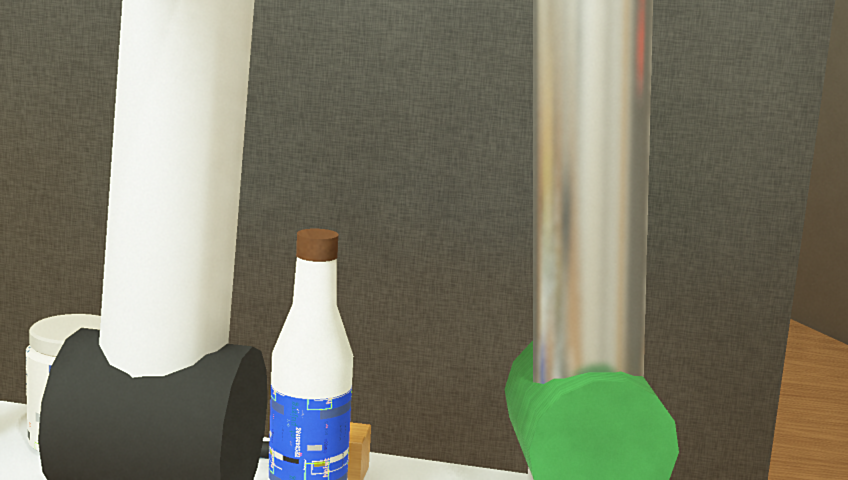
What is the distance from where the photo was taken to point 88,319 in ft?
3.552

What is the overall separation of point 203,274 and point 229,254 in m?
0.022

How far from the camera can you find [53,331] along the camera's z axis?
3.439 ft

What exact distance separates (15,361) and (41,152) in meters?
0.270

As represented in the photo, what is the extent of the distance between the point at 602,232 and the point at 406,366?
0.682 metres

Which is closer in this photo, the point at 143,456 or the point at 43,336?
the point at 143,456

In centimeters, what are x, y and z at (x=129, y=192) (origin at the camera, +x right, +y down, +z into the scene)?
(-14.9, -2.4, 63.7)

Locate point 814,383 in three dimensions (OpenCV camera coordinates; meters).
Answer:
(1.122, 0.412, 3.624)

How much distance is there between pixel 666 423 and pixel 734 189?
56.5 centimetres

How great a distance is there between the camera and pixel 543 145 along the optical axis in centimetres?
81.3

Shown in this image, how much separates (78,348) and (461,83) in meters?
0.781

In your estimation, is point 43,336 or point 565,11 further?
point 43,336

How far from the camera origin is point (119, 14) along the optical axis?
1.426m

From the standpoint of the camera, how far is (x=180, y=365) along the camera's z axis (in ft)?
2.106

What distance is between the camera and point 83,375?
2.105 feet

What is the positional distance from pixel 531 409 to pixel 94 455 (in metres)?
0.317

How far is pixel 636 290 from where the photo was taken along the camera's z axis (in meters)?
0.831

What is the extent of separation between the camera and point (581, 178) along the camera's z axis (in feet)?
2.630

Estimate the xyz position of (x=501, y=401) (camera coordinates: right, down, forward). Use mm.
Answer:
(89, 185, 1449)

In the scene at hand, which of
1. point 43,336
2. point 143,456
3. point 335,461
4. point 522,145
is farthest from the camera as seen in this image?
point 522,145

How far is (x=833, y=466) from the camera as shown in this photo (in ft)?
10.063

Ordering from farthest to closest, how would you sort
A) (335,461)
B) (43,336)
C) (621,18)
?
(43,336) → (335,461) → (621,18)

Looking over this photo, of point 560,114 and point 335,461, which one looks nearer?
point 560,114
